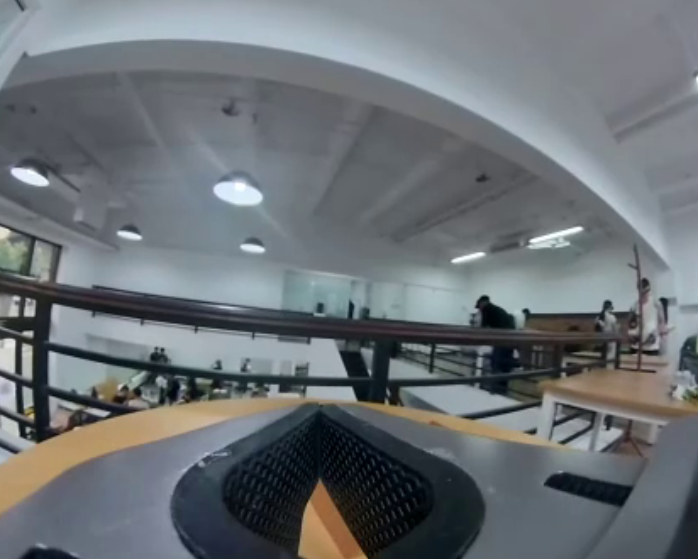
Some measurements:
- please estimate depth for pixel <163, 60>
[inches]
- 32.4 in
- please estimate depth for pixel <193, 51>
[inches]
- 32.4 in
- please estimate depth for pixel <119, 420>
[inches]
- 13.0 in
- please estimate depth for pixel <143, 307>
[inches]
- 26.8 in
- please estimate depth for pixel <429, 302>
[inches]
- 255.5 in
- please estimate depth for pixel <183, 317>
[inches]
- 28.7 in
